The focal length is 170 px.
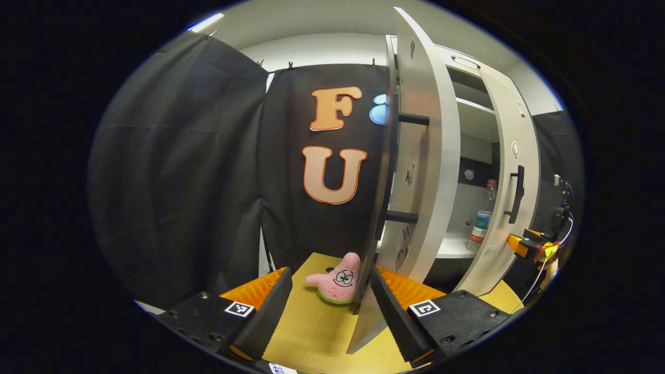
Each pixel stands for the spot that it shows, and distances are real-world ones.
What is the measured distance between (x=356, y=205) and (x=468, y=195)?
539mm

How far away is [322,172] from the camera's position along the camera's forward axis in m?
0.839

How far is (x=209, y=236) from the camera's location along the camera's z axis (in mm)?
547

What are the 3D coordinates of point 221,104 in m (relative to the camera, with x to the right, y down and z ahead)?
(-0.521, -0.457, 0.558)

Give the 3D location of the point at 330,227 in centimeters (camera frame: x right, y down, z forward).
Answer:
(-0.6, 23.3, 87.5)

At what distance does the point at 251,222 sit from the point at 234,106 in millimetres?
688

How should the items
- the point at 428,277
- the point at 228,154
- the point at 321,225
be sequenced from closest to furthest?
1. the point at 428,277
2. the point at 228,154
3. the point at 321,225

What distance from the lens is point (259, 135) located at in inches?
32.52

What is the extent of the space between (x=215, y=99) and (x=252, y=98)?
0.878 feet

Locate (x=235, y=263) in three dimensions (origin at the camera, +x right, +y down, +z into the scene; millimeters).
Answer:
(-483, 418, 652)

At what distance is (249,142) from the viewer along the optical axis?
0.761 m

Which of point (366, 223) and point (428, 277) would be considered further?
point (366, 223)

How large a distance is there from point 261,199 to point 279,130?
0.452m

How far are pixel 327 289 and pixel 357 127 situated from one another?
81.2 cm

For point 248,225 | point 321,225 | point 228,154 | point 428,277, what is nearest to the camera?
point 428,277

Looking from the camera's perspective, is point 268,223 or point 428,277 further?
point 268,223

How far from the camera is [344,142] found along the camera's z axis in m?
0.797

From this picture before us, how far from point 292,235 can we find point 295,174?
0.412 metres

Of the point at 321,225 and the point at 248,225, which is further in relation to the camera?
the point at 321,225

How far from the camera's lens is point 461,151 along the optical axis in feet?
1.696

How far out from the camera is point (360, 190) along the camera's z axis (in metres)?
0.805

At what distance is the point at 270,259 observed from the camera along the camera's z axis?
0.923 metres

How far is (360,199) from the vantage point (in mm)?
811
